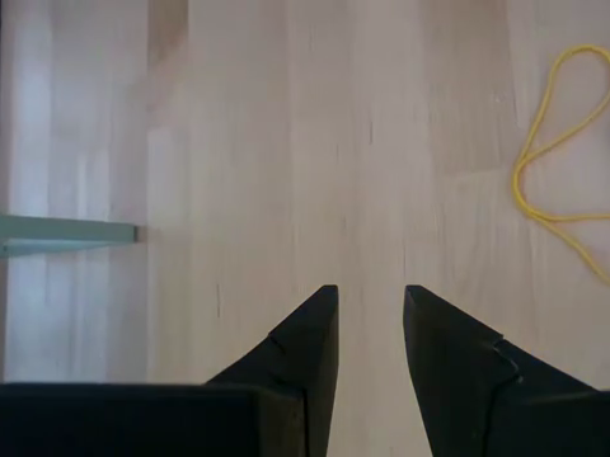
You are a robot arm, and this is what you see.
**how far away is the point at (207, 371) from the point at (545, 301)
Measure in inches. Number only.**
9.0

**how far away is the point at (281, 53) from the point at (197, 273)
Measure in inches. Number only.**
6.7

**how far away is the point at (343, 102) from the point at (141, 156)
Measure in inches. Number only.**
7.4

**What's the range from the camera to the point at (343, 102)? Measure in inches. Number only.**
10.4

